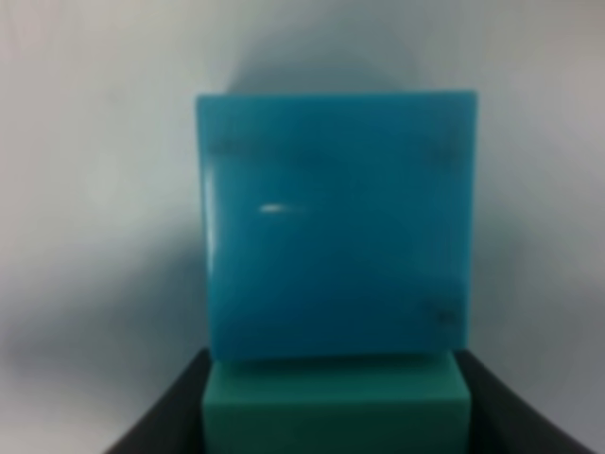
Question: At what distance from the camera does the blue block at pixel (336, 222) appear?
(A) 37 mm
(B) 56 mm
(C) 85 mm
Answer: C

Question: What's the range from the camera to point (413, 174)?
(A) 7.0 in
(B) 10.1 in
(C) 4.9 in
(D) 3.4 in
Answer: D

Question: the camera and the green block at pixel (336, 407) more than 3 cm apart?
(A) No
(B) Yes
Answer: B

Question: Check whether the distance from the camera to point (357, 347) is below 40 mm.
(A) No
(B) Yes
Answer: A

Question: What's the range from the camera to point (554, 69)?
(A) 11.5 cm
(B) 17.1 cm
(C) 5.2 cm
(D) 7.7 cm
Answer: A

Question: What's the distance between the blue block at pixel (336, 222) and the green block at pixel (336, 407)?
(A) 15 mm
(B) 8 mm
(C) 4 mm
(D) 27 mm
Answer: D

